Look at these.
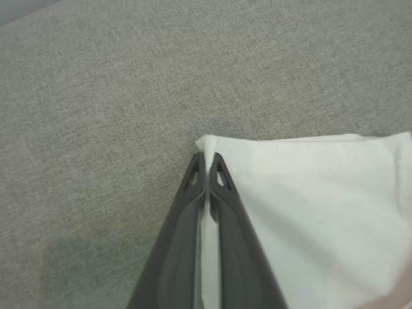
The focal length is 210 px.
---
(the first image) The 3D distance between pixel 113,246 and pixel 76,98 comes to 8.4 centimetres.
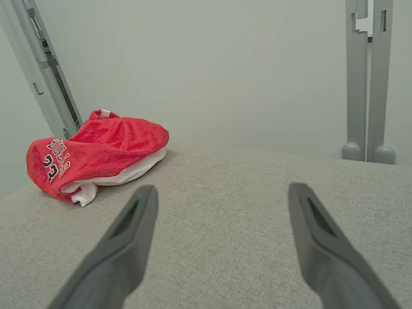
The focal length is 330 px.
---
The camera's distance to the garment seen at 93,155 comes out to 44.1 centimetres.
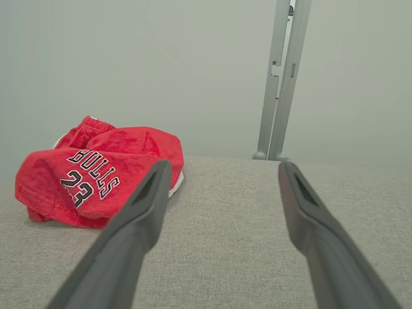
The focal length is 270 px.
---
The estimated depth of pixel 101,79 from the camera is 74.6 centimetres.
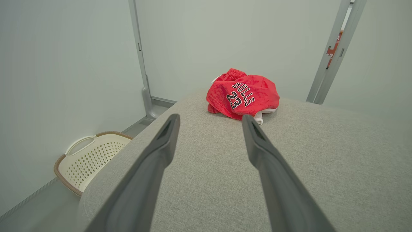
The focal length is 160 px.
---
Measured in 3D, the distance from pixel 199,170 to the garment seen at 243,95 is 19.8 centimetres.
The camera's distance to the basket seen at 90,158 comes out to 63.4 centimetres.
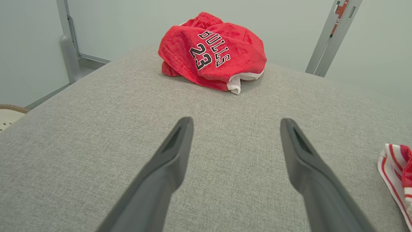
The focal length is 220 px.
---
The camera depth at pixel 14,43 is 61.3 centimetres.
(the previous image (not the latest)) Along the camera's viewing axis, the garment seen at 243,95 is 36.7 centimetres out.
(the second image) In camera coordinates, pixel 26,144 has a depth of 96.8 centimetres.
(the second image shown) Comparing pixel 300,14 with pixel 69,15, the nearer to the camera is pixel 300,14.
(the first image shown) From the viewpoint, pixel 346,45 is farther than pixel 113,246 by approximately 2.7 centimetres.
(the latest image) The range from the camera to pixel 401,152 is 23.1 centimetres.
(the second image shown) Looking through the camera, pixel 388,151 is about 68.1 centimetres away.
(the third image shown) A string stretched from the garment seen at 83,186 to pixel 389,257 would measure 33.8 centimetres.
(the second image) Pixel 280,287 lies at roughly 25.7 centimetres from the camera.
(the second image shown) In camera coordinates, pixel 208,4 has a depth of 77.2 centimetres.
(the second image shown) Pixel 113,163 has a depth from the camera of 44.8 centimetres.
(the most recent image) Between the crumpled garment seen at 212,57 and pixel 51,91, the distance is 67.3 centimetres.
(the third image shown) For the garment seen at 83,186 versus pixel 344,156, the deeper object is pixel 344,156.
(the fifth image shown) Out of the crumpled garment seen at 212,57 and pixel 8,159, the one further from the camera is the crumpled garment seen at 212,57.
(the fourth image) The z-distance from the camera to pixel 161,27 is 87.5 centimetres.
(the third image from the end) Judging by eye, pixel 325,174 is 45.0 centimetres from the camera.
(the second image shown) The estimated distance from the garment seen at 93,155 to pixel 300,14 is 49.6 centimetres.
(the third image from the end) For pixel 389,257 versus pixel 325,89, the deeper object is pixel 325,89.
